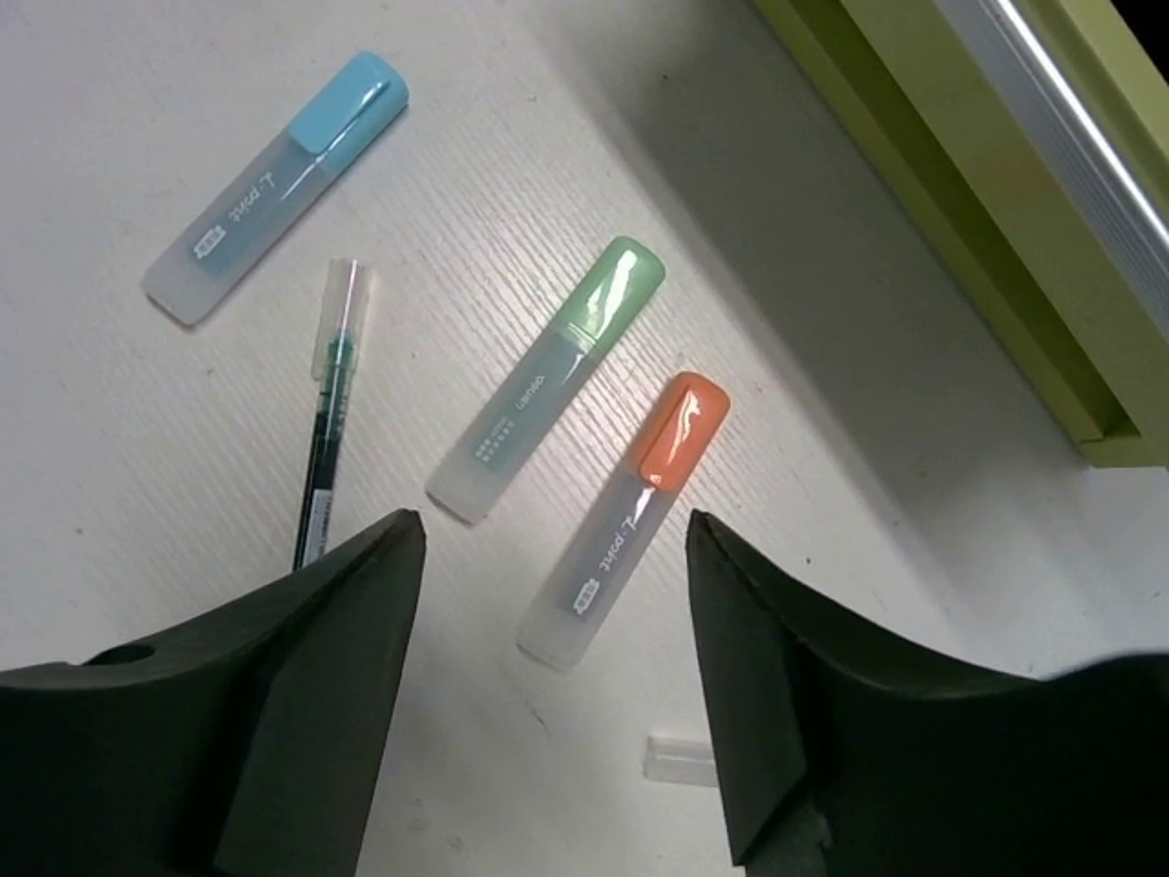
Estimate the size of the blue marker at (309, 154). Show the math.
True size ~ 11.5 cm
Edges: (163, 306), (391, 70)
Apparent size = sqrt((391 - 163)**2 + (306 - 70)**2) = 328 px
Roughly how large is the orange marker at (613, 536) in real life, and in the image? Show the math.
True size ~ 11.7 cm
Edges: (539, 658), (709, 381)
Apparent size = sqrt((709 - 539)**2 + (658 - 381)**2) = 325 px
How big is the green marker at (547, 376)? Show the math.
True size ~ 11.6 cm
Edges: (448, 508), (644, 249)
Apparent size = sqrt((644 - 448)**2 + (508 - 249)**2) = 325 px
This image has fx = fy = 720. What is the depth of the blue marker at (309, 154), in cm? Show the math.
Depth = focal length * true size / apparent size = 720 * 11.5 / 328 = 25.2 cm
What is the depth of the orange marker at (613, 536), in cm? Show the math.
Depth = focal length * true size / apparent size = 720 * 11.7 / 325 = 25.9 cm
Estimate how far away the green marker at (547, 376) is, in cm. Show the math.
Depth = focal length * true size / apparent size = 720 * 11.6 / 325 = 25.7 cm
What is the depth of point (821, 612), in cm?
9.4
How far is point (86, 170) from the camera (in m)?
0.252
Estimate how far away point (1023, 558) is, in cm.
28.9
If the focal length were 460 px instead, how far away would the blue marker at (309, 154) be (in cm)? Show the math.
Depth = focal length * true size / apparent size = 460 * 11.5 / 328 = 16.1 cm
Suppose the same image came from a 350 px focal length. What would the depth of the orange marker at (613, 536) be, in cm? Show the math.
Depth = focal length * true size / apparent size = 350 * 11.7 / 325 = 12.6 cm
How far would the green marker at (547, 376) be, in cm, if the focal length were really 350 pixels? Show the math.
Depth = focal length * true size / apparent size = 350 * 11.6 / 325 = 12.5 cm
